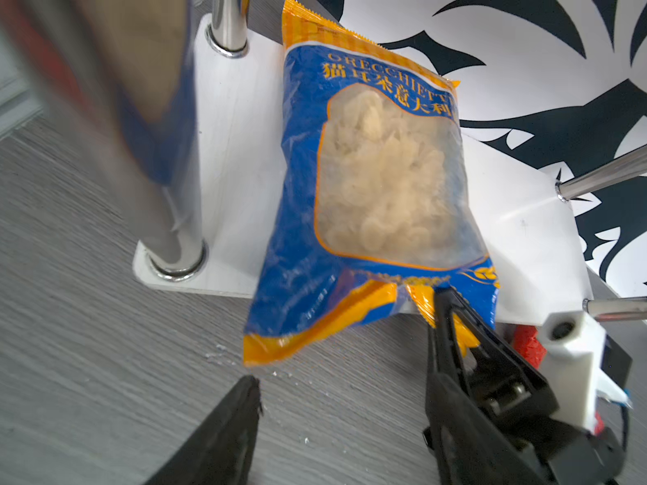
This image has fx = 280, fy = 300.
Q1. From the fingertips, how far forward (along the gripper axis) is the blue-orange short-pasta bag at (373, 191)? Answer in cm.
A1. 11.5

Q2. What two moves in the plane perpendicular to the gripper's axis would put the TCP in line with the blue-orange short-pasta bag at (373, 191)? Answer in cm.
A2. right 2.3, up 3.0

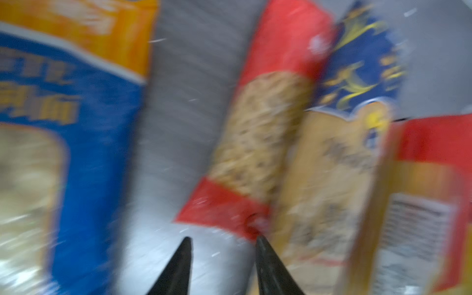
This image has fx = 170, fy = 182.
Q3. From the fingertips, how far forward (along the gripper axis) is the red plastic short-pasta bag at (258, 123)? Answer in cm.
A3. 5.9

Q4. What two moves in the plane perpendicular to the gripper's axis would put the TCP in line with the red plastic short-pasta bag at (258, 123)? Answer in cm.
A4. right 2.2, up 4.8

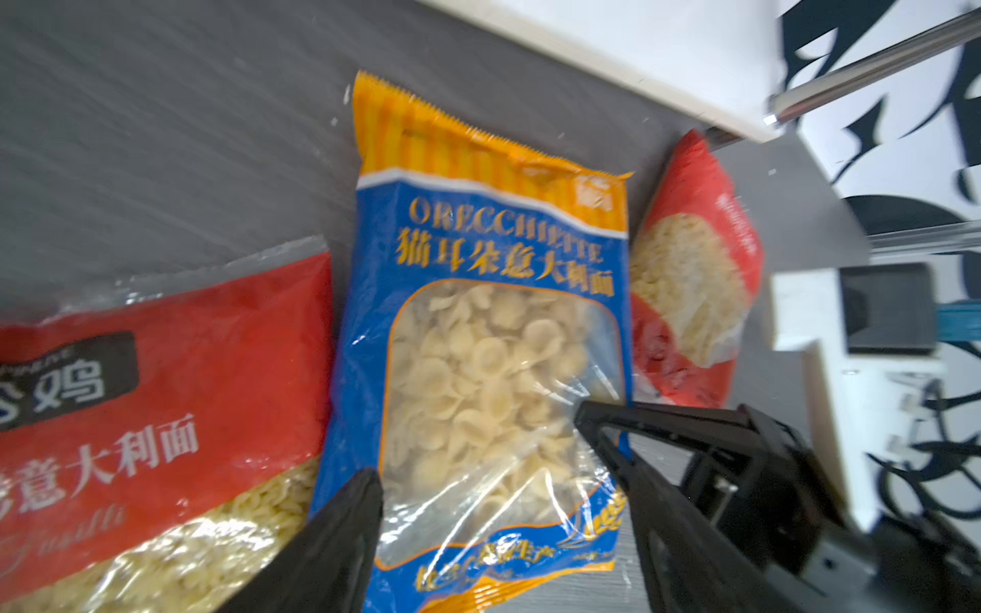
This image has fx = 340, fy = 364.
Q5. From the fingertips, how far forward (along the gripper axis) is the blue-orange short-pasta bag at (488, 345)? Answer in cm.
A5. 8.4

